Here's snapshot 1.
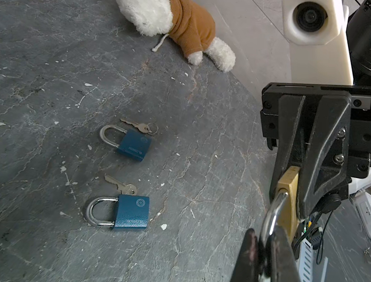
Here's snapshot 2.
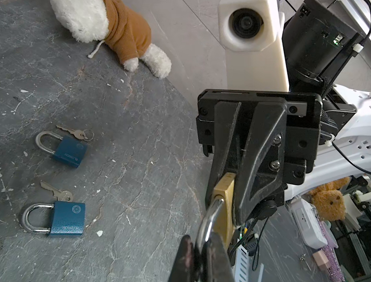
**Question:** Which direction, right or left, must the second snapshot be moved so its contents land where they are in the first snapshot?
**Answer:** Right

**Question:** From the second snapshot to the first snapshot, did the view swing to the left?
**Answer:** Yes

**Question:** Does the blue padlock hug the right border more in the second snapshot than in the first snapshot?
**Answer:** No

